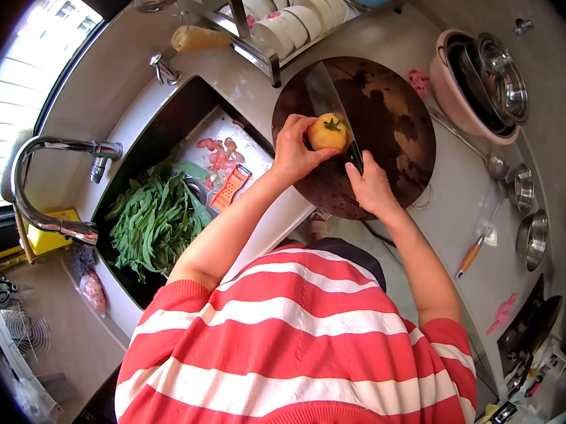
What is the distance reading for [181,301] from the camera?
210 millimetres

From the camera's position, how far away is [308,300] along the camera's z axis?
241mm

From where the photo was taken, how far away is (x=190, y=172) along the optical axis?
68.7 cm

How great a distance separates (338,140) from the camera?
1.154 feet

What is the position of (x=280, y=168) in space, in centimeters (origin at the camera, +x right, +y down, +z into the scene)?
(-0.5, -6.8, 34.0)

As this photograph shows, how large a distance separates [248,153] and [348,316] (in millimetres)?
577

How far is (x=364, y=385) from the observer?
132 millimetres

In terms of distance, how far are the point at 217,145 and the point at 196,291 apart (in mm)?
552

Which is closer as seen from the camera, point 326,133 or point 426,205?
point 326,133

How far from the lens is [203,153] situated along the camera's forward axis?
0.681 meters

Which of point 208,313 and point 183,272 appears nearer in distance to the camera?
point 208,313

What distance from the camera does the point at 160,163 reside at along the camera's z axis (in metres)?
0.676

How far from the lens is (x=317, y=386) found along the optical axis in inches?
5.14

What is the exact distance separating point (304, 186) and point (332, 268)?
0.168 metres

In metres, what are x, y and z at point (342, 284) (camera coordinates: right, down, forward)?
(0.085, 0.105, 0.297)

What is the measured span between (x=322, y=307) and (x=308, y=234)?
0.988 meters

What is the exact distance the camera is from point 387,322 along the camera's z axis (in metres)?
0.202

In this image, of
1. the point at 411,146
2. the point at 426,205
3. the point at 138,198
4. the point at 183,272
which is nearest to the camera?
the point at 183,272

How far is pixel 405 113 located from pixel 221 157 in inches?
21.76

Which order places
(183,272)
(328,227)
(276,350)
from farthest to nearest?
(328,227) → (183,272) → (276,350)

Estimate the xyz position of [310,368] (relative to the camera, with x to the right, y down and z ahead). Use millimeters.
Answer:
(21, 130, 145)

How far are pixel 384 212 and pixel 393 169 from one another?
15.4 centimetres

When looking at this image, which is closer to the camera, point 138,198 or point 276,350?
point 276,350
